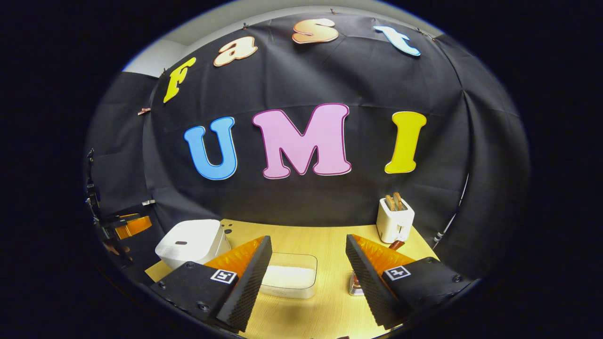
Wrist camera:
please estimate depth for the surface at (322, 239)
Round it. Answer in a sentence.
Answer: The camera's distance to the surface at (322, 239) comes out to 64 cm.
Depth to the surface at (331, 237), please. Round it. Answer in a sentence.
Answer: Measured from the camera, the surface at (331, 237) is 65 cm away.
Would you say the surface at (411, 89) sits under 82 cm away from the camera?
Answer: yes
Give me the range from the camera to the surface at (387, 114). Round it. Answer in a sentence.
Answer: The distance between the lens and the surface at (387, 114) is 47 cm.
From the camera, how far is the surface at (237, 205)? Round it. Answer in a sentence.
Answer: The camera's distance to the surface at (237, 205) comes out to 74 cm.
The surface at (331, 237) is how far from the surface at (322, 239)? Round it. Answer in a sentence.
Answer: The distance from the surface at (322, 239) to the surface at (331, 237) is 4 cm.
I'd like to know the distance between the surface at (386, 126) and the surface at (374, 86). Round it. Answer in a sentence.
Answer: Between the surface at (386, 126) and the surface at (374, 86), the distance is 19 cm.
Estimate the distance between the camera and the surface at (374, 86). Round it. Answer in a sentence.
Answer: The scene depth at the surface at (374, 86) is 43 cm.
